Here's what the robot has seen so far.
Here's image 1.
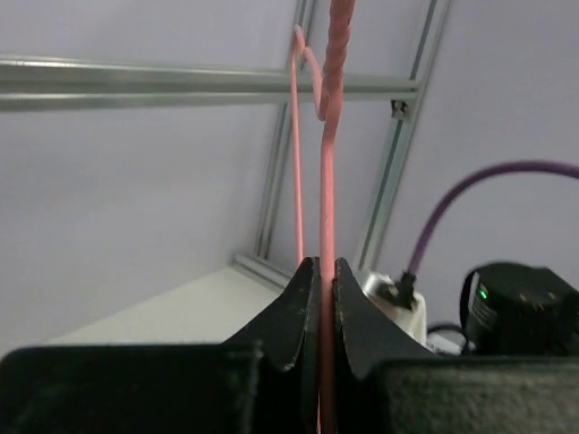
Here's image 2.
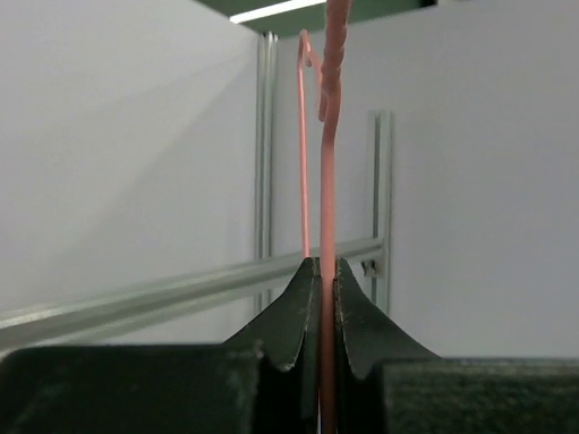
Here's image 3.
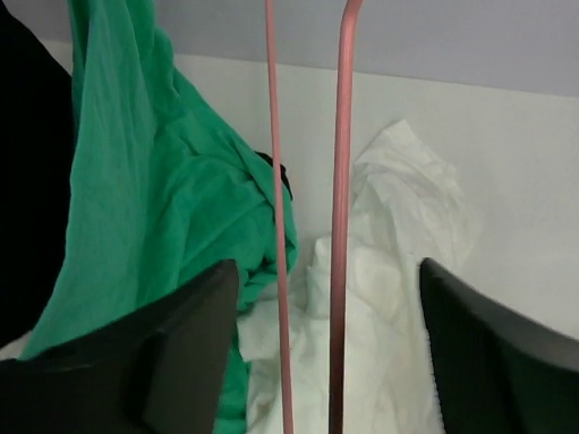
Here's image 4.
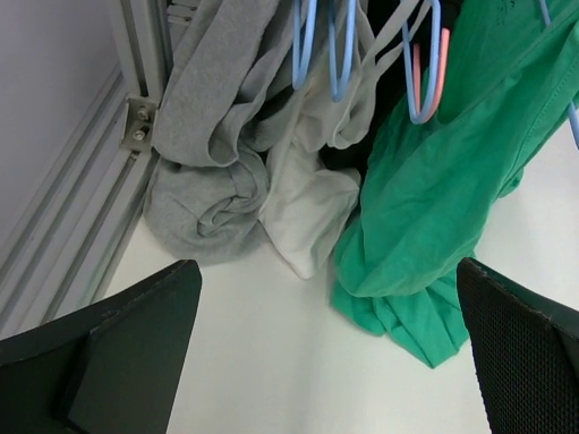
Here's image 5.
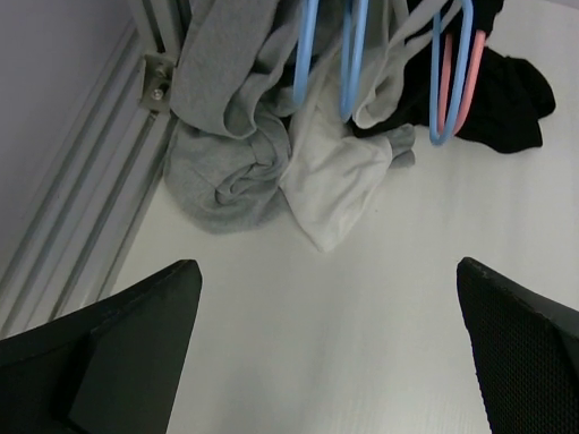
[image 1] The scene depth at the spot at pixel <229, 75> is 40.7 cm.
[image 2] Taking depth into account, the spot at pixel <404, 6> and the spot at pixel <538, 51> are 253.4 cm apart.
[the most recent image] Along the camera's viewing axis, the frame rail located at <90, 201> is 42.1 cm out.
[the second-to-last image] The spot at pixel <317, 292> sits 45.3 cm from the camera.
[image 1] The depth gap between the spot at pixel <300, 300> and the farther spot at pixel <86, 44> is 49.1 cm.
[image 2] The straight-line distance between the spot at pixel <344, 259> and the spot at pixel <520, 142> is 33.7 cm.
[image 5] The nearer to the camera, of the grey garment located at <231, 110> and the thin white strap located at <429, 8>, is the thin white strap.
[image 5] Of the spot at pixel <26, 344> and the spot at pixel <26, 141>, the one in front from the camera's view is the spot at pixel <26, 344>.
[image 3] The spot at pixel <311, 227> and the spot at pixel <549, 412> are 47.6 cm apart.
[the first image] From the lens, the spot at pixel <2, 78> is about 26.5 cm away.
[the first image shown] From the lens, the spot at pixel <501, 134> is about 70.2 cm away.
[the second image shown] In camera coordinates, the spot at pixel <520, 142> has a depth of 67.1 cm.
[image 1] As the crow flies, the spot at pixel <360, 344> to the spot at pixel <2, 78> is 27.9 cm.
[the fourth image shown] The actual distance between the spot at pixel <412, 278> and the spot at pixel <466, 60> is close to 18.5 cm.
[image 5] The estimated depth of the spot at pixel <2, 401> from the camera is 6.4 cm.
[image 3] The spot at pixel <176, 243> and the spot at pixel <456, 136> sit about 41.6 cm from each other.
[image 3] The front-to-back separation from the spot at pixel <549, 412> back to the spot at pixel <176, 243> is 37.5 cm.
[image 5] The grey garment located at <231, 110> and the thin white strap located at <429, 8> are 21.4 cm apart.
